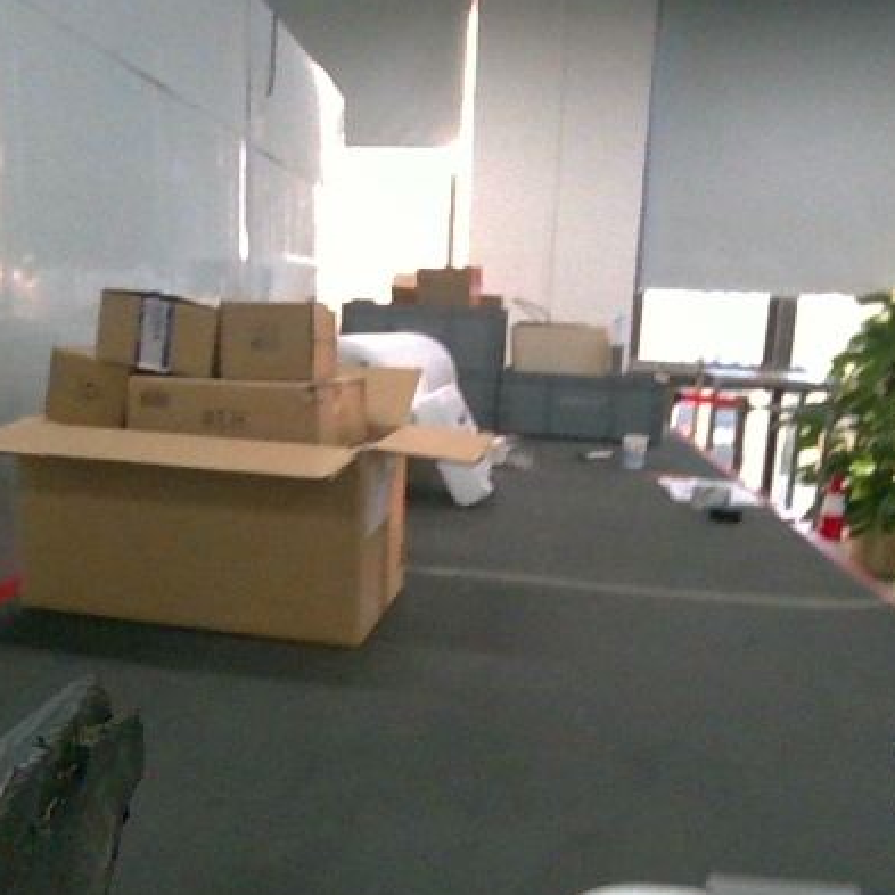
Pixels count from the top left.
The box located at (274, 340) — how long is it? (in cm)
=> 15 cm
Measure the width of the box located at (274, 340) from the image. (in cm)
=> 9 cm
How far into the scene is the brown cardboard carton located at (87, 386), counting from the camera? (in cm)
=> 117 cm
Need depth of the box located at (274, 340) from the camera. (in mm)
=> 1151 mm
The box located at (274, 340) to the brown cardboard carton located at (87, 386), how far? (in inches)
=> 10 in
